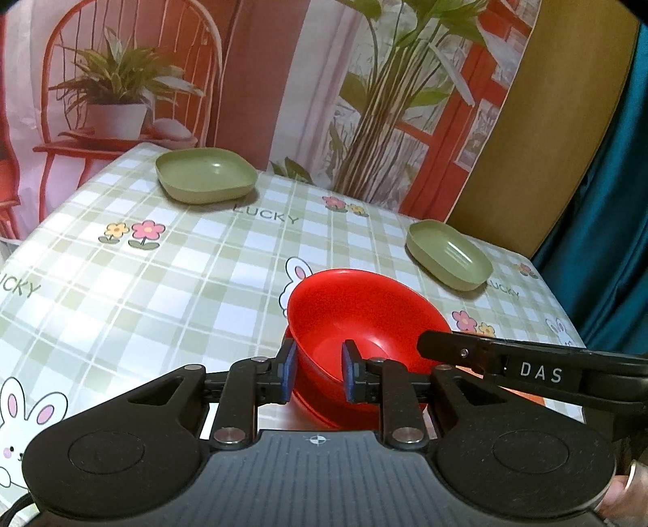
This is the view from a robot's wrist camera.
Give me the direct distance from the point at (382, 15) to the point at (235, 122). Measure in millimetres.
308 mm
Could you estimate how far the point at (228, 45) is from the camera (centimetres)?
36.9 cm
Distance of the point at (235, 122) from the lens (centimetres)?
47.6 cm
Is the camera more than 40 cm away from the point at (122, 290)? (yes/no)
no
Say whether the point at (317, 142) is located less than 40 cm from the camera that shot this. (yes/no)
no
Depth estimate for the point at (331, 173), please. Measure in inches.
21.8 in
